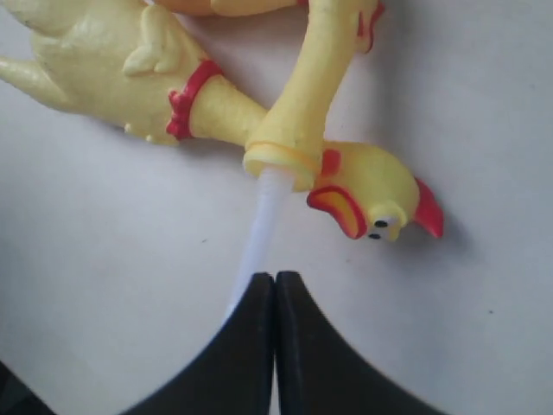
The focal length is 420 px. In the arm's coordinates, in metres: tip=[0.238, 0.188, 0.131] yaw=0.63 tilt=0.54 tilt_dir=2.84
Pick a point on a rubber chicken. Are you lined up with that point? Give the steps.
Rubber chicken: pixel (117, 62)
Going straight down, the gripper lands at: (353, 261)
Offset right in the image ≈ -0.127 m
Offset up in the image ≈ 0.114 m
Image right, in the arm's axes = (cos(yaw), sin(yaw)) = (cos(0.63), sin(0.63)) = (0.808, 0.589)
Image up, in the arm's axes = (-sin(yaw), cos(yaw)) = (-0.589, 0.808)
Move = offset right · image right + offset up · image up = -0.127 · (0.808, 0.589) + 0.114 · (-0.589, 0.808) = (-0.170, 0.017) m
New position = tip + move = (0.238, 0.188) + (-0.170, 0.017) = (0.068, 0.205) m
Length of the move = √((-0.170)² + 0.017²) = 0.171 m
Lined up (within 0.02 m)? 0.171 ≥ 0.02, so no
